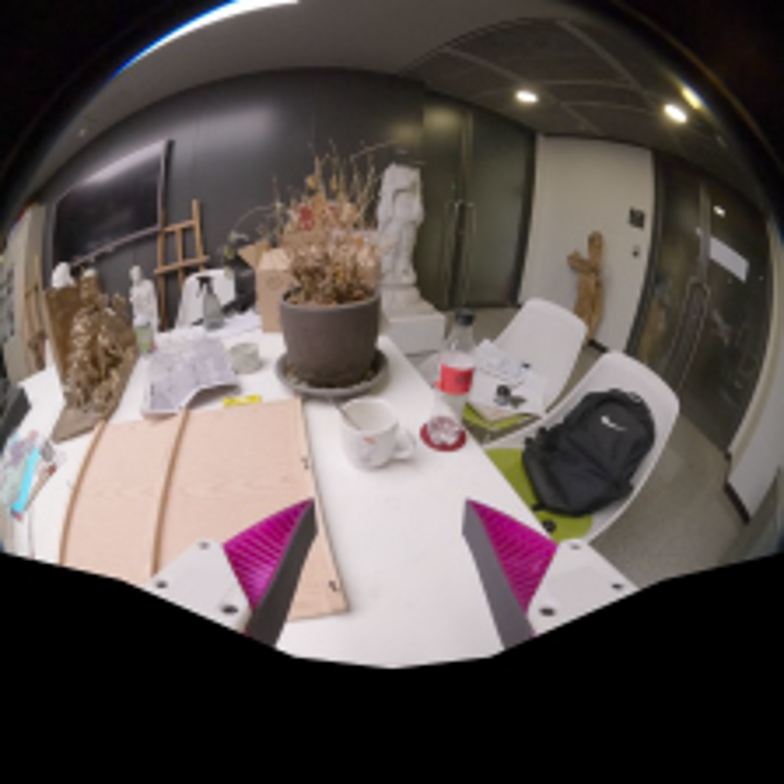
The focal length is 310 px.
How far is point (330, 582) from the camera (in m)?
0.303
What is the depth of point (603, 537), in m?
1.154
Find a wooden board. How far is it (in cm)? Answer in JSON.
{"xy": [194, 484], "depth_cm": 41.4}
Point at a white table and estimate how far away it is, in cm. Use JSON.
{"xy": [404, 526], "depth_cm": 40.2}
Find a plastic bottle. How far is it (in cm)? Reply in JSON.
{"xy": [456, 372], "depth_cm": 45.4}
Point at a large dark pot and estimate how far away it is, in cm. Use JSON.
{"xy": [330, 337], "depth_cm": 57.8}
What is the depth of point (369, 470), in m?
0.489
